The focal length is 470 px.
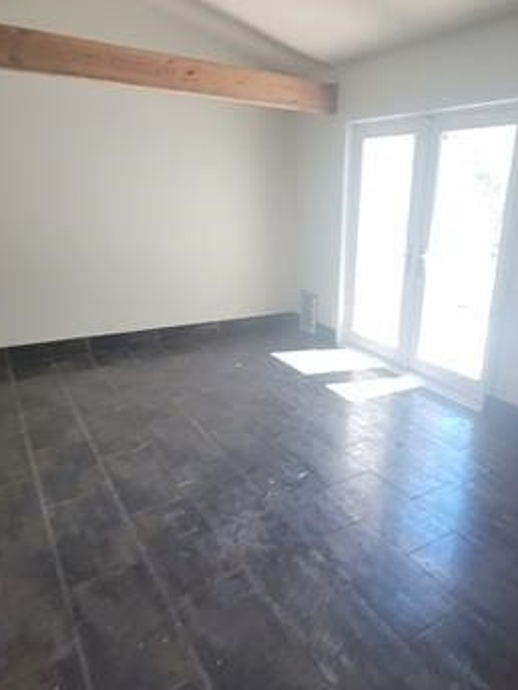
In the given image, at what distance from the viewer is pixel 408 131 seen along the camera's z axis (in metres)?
3.61

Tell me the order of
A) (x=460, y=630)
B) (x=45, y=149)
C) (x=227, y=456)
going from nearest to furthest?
(x=460, y=630)
(x=227, y=456)
(x=45, y=149)

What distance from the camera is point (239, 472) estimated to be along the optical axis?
249cm

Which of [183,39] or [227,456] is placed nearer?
[227,456]

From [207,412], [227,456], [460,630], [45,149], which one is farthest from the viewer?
[45,149]

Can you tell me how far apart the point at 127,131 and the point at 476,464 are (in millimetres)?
3620

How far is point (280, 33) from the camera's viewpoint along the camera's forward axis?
155 inches

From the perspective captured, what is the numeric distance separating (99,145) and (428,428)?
129 inches

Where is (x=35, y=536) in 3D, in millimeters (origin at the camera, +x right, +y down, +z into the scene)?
(-905, 808, 2086)

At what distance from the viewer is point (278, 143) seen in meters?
4.71

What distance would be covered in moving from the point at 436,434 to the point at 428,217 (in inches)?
66.7

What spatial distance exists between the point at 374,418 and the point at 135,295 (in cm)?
243

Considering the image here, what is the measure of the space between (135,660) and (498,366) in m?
2.59

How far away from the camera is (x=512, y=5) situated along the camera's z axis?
2.55 m

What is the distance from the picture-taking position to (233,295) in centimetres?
484

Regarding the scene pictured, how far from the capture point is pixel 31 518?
2.20m

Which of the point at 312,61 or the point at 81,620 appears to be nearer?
the point at 81,620

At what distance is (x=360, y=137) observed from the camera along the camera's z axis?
13.5 ft

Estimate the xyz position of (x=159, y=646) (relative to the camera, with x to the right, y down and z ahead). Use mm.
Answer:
(-309, 982, 1533)

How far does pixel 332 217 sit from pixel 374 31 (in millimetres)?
1479

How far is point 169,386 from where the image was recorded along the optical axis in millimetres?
3604

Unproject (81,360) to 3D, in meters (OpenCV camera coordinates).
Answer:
(-1.40, 0.15, 4.14)

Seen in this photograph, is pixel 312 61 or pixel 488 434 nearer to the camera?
pixel 488 434
